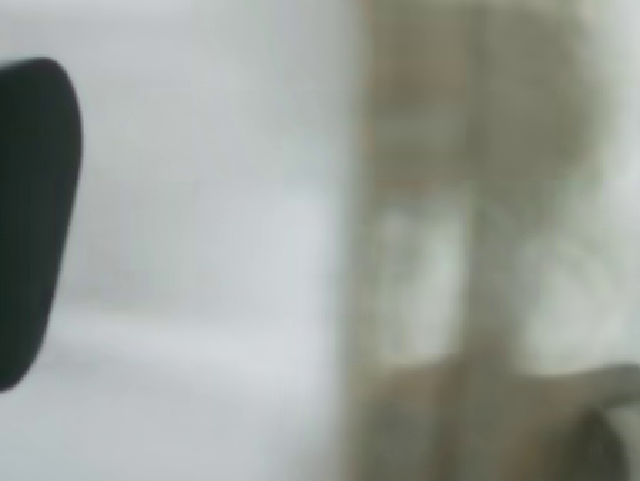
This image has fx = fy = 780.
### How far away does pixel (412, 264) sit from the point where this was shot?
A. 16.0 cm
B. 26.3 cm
A

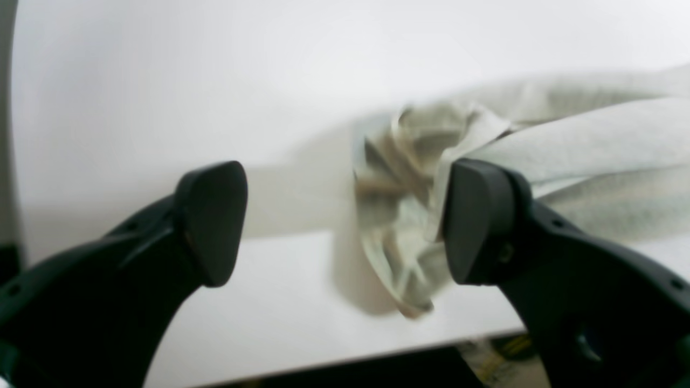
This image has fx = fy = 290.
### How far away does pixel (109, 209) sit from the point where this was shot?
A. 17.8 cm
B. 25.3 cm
B

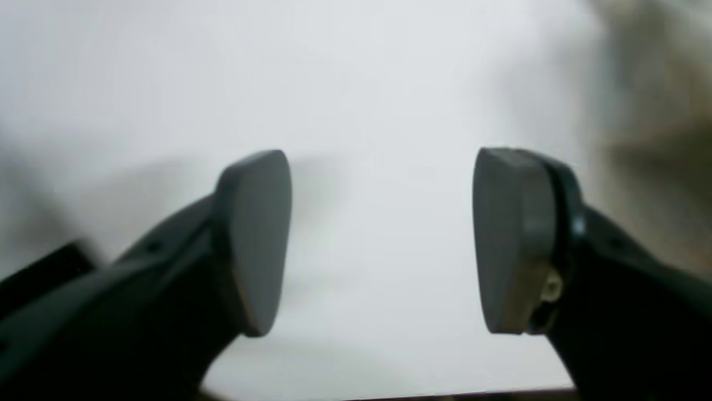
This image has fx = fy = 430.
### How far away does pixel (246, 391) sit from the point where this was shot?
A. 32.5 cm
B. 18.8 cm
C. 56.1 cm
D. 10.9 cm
A

